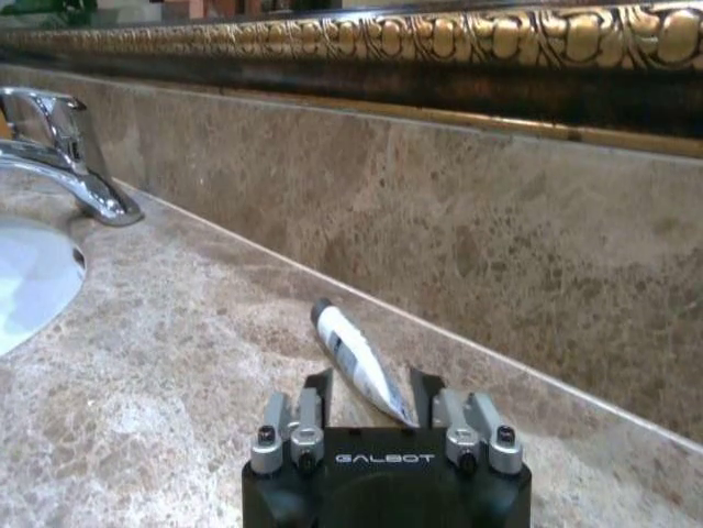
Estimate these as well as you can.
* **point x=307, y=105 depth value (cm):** 33
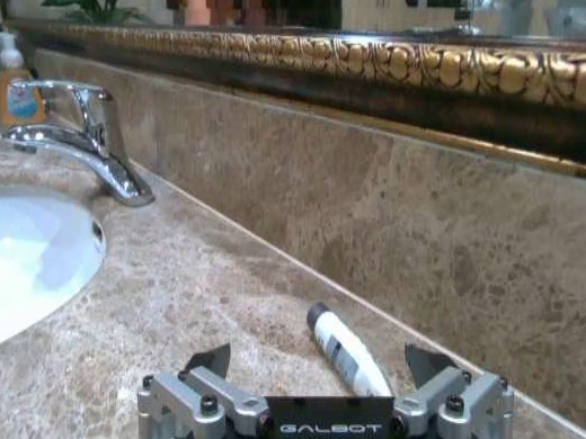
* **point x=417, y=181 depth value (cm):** 29
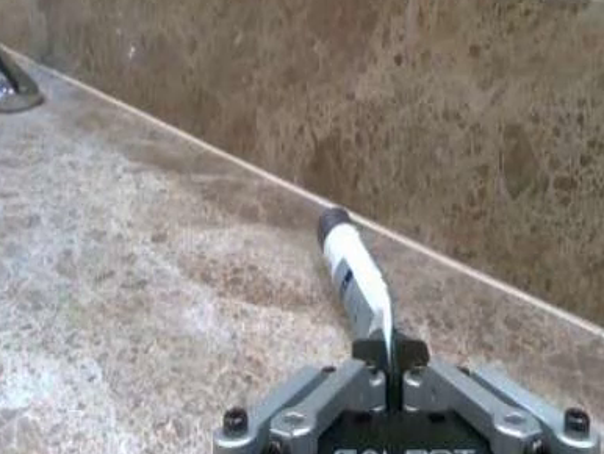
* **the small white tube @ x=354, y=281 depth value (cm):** 25
